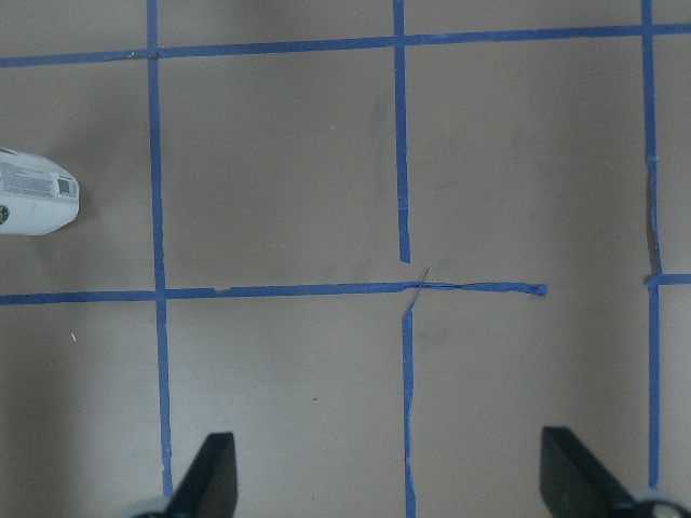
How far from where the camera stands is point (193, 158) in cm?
49.4

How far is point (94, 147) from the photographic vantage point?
498mm

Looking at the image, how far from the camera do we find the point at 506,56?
0.480 metres

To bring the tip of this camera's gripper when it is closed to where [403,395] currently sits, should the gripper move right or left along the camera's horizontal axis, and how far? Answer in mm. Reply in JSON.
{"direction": "right", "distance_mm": 43}

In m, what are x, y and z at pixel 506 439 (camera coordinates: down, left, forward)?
(0.175, -0.157, 0.490)

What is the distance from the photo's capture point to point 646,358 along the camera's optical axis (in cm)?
48.3

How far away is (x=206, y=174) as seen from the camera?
0.494m

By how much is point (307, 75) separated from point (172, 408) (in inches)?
14.04

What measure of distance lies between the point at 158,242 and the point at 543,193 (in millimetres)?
380

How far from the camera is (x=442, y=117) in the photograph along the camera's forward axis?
48.4 cm

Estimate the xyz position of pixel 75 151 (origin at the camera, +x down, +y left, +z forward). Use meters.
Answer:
(-0.110, 0.271, 0.499)

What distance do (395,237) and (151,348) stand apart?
0.875 ft

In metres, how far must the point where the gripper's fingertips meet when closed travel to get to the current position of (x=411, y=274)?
0.336

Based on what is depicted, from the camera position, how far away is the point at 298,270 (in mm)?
494

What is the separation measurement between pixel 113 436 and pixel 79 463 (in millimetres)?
47

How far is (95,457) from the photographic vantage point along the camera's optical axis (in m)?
0.507

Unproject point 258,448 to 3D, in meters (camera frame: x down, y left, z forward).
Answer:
(0.187, 0.088, 0.500)

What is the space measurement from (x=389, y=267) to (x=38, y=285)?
353 mm

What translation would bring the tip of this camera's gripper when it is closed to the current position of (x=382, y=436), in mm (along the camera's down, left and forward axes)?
(116, -23, 335)

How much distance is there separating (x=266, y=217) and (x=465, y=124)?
21.4 cm

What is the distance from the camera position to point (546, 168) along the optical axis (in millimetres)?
482

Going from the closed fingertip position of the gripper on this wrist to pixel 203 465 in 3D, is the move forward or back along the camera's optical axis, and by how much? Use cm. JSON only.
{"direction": "back", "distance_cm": 3.5}
